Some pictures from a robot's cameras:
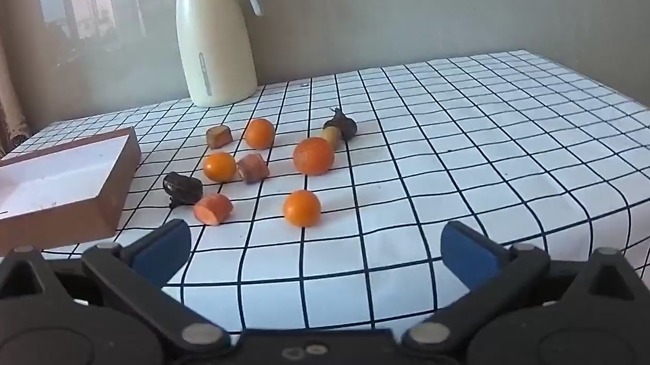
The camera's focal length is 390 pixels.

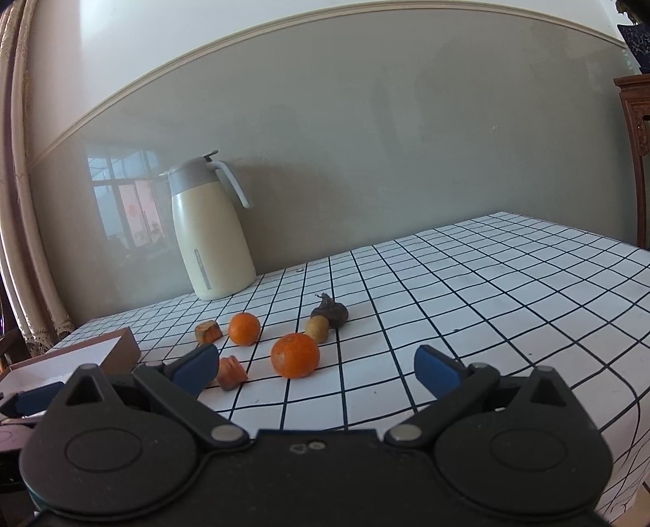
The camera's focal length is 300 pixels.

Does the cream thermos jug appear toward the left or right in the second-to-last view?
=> left
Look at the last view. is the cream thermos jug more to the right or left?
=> left
